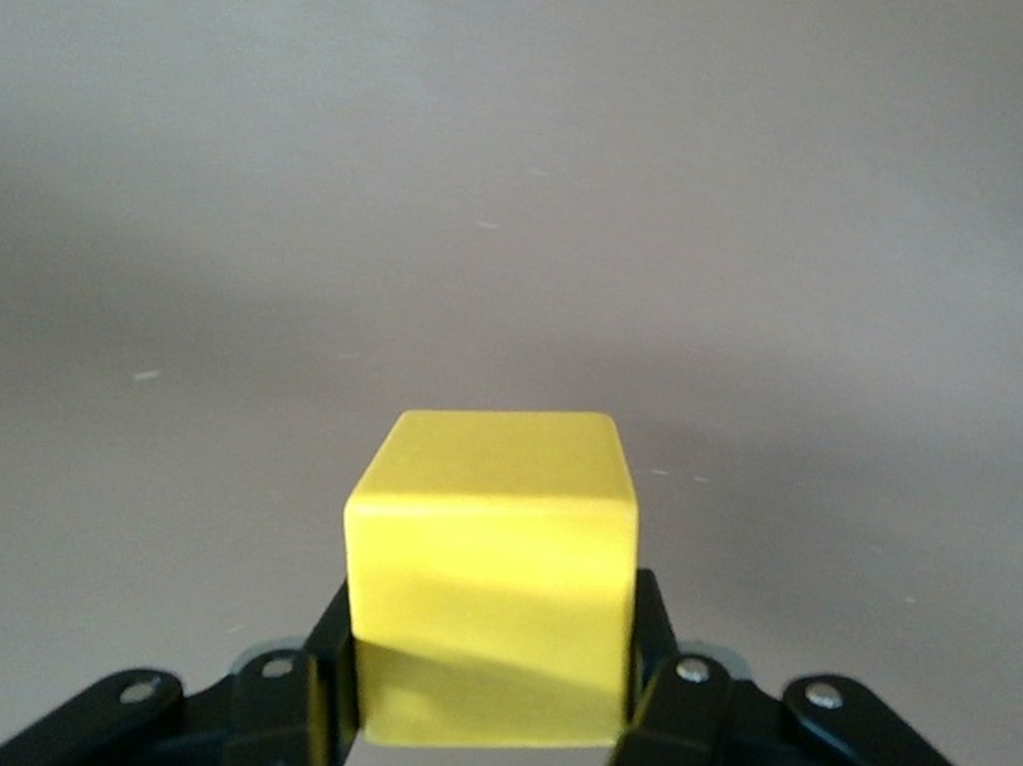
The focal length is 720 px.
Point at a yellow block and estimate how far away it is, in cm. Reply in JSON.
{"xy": [490, 521], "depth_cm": 12.0}
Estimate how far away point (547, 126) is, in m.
0.330
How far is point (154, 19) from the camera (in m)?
0.326
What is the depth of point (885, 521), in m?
0.366
